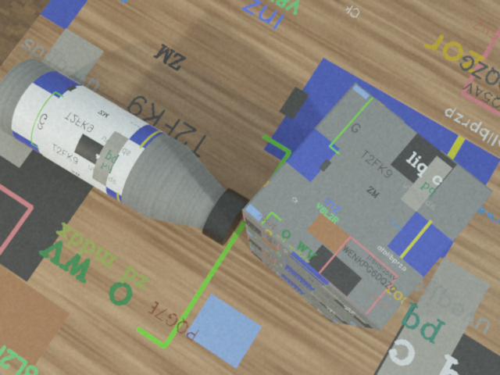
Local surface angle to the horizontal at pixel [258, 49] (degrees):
0 degrees
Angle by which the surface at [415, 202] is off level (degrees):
0 degrees
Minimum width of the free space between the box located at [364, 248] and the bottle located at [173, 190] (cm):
1.4 centimetres
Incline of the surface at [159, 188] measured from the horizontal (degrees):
27 degrees
